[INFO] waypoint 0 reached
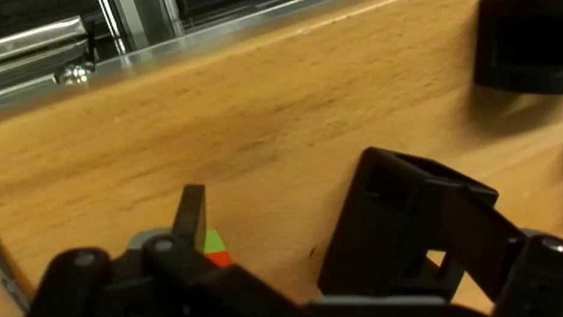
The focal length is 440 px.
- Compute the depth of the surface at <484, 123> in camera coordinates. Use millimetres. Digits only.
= 249
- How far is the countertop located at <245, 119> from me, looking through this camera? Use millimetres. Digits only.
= 194
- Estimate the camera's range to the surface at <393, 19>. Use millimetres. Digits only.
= 206
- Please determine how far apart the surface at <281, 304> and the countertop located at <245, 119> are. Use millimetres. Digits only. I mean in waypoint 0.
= 116
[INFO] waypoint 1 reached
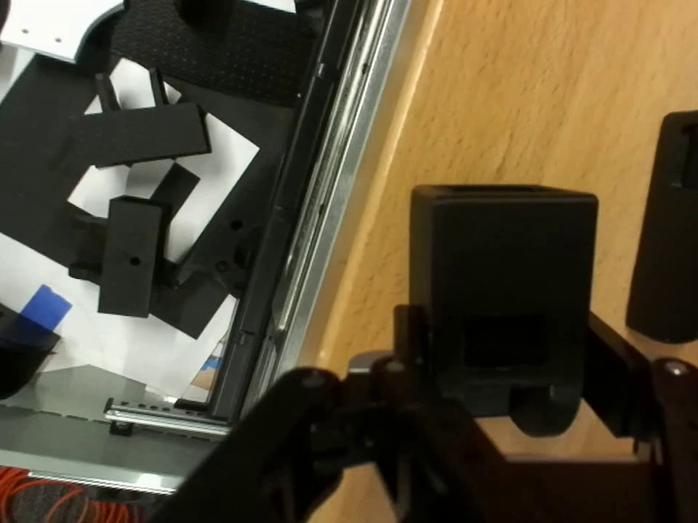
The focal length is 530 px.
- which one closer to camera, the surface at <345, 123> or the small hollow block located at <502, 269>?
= small hollow block located at <502, 269>
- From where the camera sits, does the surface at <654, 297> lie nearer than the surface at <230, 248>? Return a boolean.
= True
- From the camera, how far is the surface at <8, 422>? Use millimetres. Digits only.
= 385
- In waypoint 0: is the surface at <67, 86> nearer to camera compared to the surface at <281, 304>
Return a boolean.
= False
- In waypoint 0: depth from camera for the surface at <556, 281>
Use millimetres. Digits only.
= 101
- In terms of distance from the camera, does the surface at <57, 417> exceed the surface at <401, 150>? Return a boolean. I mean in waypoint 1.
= True
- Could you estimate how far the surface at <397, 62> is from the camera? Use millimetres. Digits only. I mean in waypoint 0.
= 215
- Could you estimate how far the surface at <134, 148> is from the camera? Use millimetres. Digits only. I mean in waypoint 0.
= 179
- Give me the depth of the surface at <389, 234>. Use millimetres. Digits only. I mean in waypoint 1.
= 178
